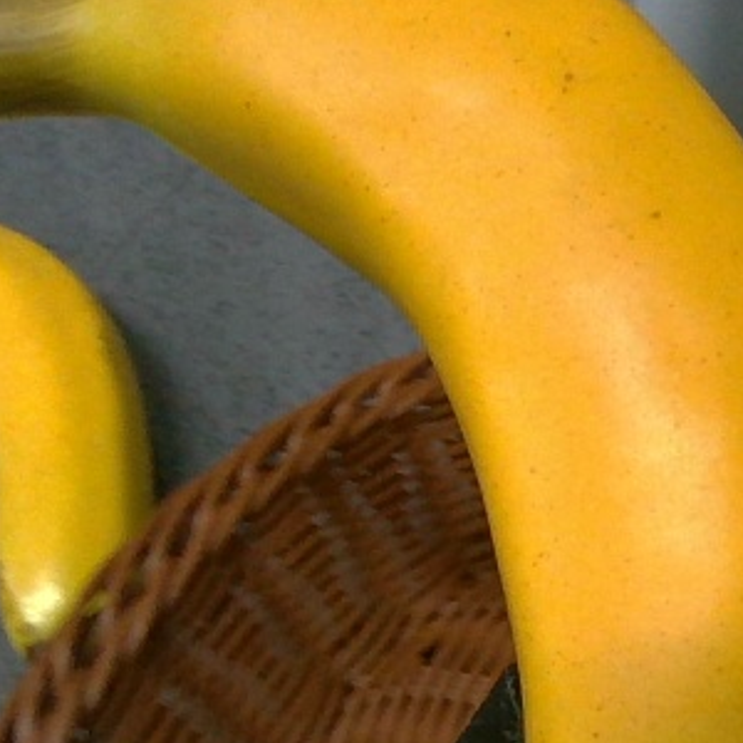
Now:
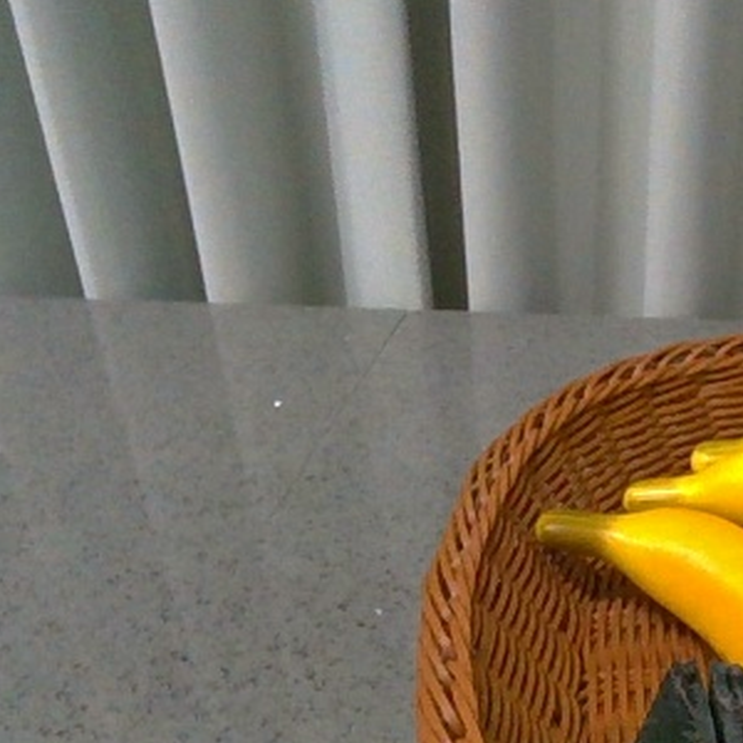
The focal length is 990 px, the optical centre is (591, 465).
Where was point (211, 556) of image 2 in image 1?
out of view
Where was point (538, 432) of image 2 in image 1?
[263, 483]
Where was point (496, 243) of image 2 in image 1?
hidden
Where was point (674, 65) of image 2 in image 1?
out of view
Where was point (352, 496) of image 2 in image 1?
hidden
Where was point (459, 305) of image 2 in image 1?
hidden
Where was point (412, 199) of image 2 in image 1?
out of view
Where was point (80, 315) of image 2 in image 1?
out of view
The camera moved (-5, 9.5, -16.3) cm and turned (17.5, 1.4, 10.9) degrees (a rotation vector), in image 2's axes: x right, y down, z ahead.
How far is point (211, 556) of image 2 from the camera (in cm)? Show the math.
Match in image 1: out of view, so can't triangulate
Depth ~ 40.1 cm
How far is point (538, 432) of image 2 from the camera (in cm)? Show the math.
Match in image 1: (263, 483)
Lens distortion: small
Without the rotation = (263, 483) rotated by (-17.5, -1.4, -10.9) degrees = (254, 868)
Shift in y = 868 - 432 = 436 px
Pixels from centre = 868 - 465 = 403 px
Depth = (focal length * move down - pixels from centre * move ahead) / shift = (990 * 9.5 - 403 * (-16.3)) / 436 = (9405 - (-6568.9)) / 436 = 15973.9 / 436 = 36.6 cm
